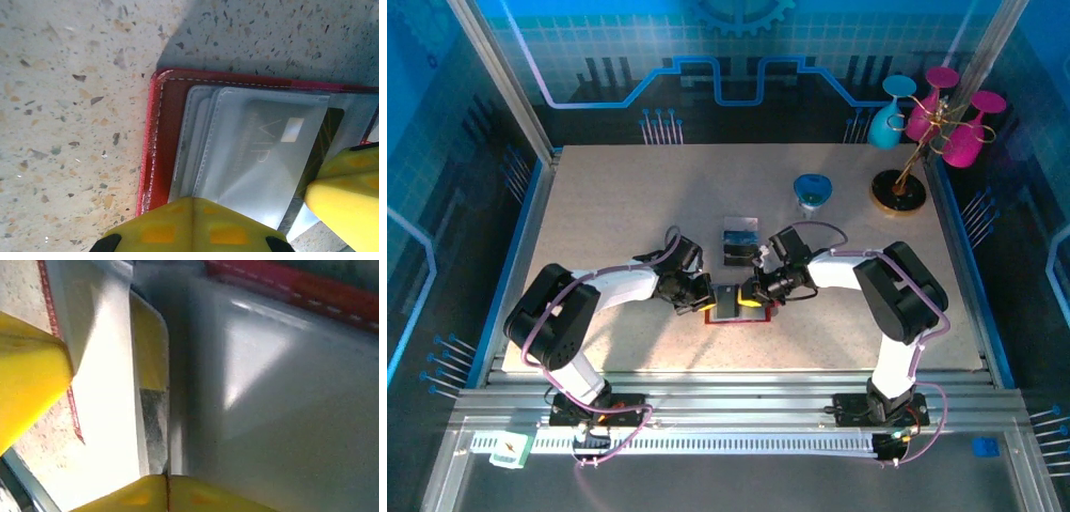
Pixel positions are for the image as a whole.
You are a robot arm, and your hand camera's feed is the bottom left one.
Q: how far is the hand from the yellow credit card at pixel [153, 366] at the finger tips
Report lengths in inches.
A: 1.1
